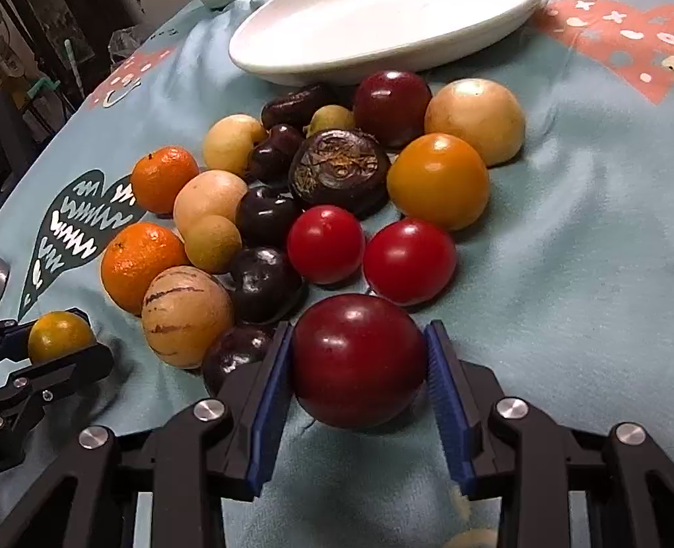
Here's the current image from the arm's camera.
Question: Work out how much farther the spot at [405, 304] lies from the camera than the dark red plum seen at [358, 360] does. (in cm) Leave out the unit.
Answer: 3.7

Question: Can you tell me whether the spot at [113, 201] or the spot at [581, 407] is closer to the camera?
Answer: spot at [581, 407]

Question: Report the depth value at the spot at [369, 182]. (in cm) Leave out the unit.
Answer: 16.9

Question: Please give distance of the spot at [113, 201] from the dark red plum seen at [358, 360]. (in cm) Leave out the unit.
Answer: 25.9

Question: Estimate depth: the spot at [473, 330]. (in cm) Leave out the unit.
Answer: 13.4

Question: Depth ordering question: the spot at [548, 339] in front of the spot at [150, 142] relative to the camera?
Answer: Yes.

